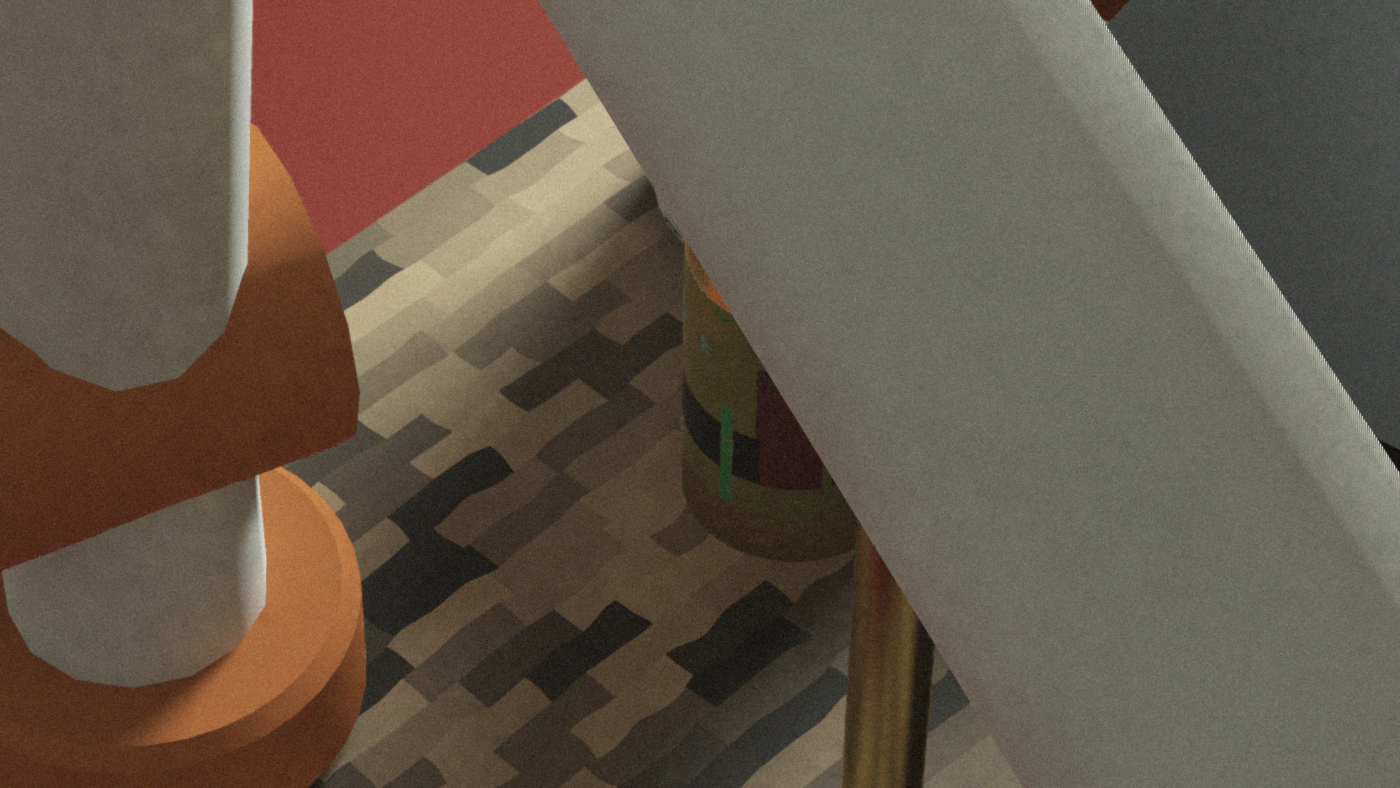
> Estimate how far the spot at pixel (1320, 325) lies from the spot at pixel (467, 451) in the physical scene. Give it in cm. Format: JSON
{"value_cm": 32.9}
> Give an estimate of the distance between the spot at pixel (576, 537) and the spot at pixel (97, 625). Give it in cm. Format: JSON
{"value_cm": 13.4}
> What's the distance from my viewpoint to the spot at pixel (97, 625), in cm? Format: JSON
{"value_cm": 88.4}
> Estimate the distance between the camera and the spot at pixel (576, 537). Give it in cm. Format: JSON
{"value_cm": 97.5}
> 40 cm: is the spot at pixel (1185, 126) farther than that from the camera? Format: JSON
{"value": true}
